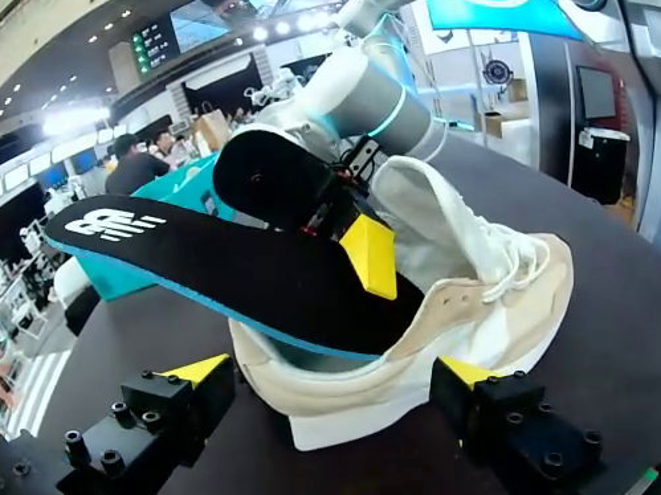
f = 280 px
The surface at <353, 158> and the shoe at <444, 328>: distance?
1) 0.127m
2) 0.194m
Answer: 1) 0.127m
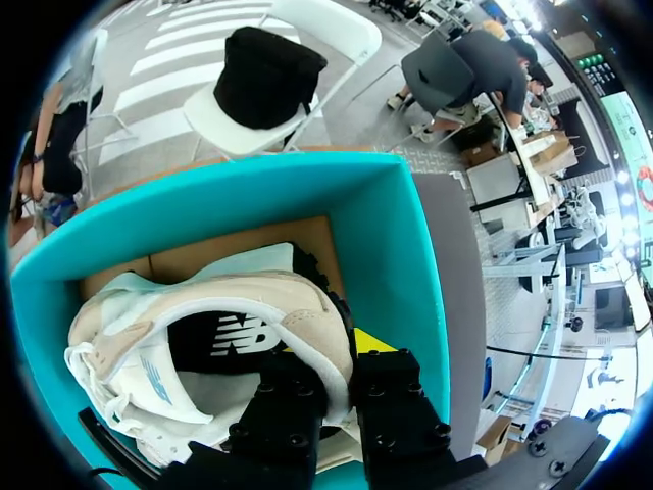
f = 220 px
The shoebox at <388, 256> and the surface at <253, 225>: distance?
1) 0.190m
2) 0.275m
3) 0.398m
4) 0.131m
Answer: 4) 0.131m
